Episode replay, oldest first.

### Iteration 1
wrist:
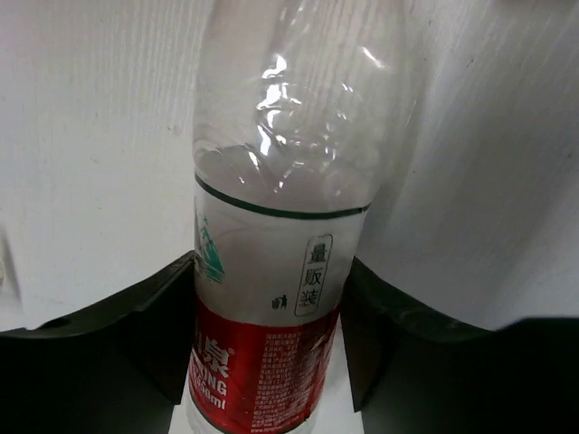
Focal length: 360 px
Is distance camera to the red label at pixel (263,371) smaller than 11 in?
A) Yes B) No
A

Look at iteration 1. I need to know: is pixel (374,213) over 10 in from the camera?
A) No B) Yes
A


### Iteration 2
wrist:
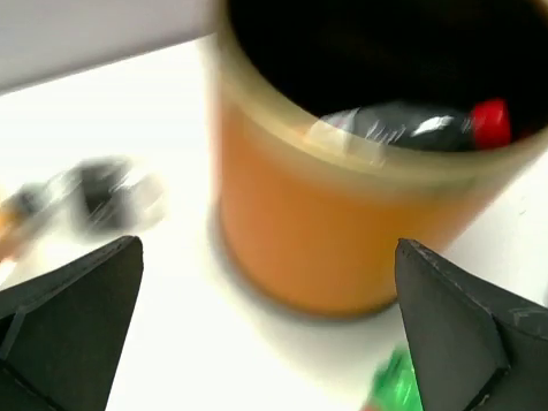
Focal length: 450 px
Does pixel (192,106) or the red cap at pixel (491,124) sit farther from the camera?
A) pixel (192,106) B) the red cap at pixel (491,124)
A

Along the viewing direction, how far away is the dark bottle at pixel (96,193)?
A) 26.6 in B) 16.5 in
B


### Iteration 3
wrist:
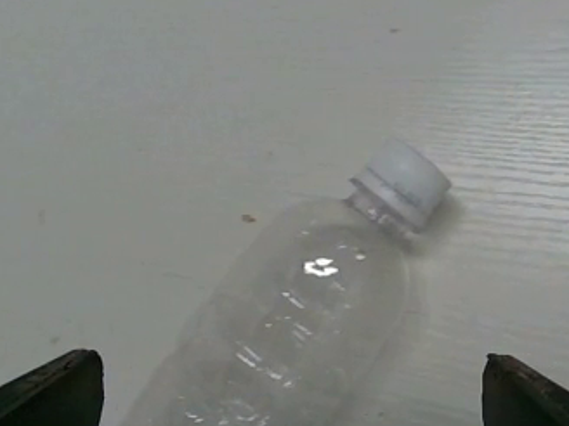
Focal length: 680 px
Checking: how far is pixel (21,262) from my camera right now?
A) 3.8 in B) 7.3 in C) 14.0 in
C

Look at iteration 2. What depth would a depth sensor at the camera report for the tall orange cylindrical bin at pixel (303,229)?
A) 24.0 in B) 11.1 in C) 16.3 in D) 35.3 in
B


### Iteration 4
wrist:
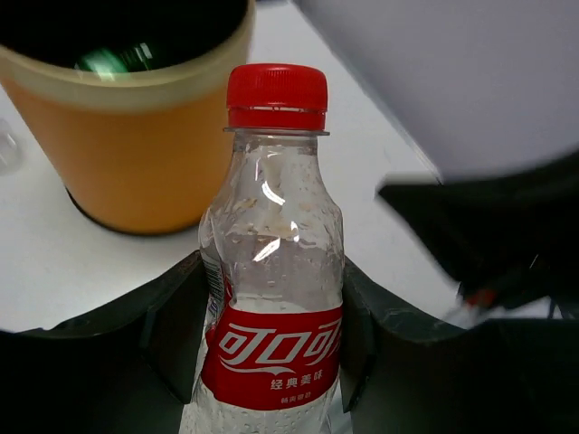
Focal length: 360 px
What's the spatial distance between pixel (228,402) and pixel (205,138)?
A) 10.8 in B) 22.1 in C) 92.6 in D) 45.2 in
A

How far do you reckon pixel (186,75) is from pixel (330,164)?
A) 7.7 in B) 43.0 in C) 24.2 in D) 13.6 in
D

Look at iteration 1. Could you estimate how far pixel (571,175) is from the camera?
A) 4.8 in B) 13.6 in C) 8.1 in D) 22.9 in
A

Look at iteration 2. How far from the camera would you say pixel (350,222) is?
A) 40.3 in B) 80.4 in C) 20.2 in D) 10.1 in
D

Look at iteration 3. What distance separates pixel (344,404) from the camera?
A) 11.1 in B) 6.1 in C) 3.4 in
A

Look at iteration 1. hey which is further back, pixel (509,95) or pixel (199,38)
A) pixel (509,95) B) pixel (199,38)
B

